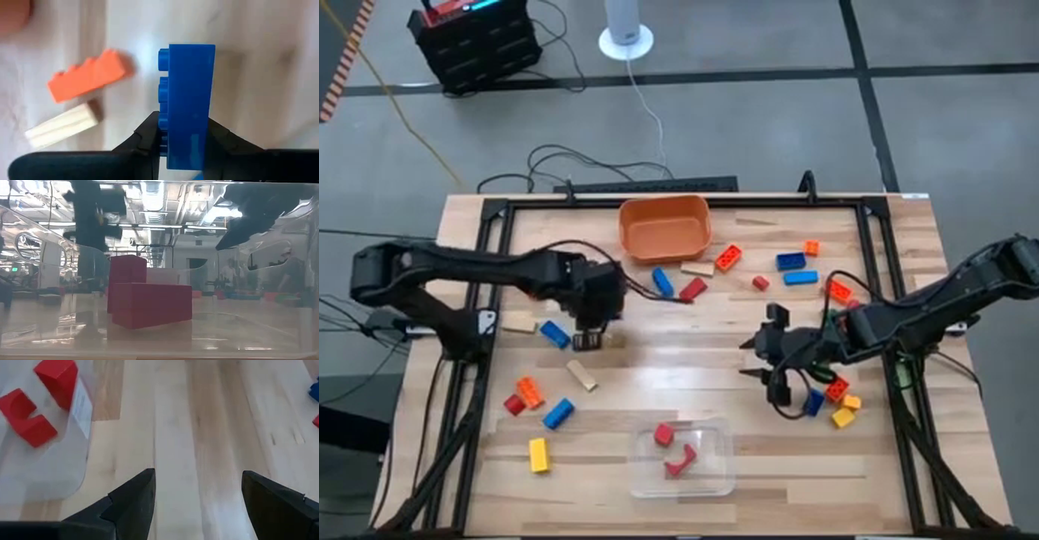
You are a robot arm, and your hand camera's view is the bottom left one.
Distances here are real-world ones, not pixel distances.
### distance pixel (220, 532) and pixel (156, 450)
10.8 centimeters

### distance pixel (222, 394) and pixel (293, 464)
12.2 centimeters

### distance pixel (113, 475) and pixel (292, 507)
19.5 centimeters

### Which lies at the greater depth: pixel (220, 532) or pixel (162, 460)?
pixel (162, 460)

### Report the depth value at pixel (293, 464).
22.3 centimeters

### checking depth order, pixel (156, 450) or pixel (292, 507) nearer the camera?
pixel (292, 507)

### What depth would a depth sensor at the camera report for pixel (222, 394)?
27.6 centimeters

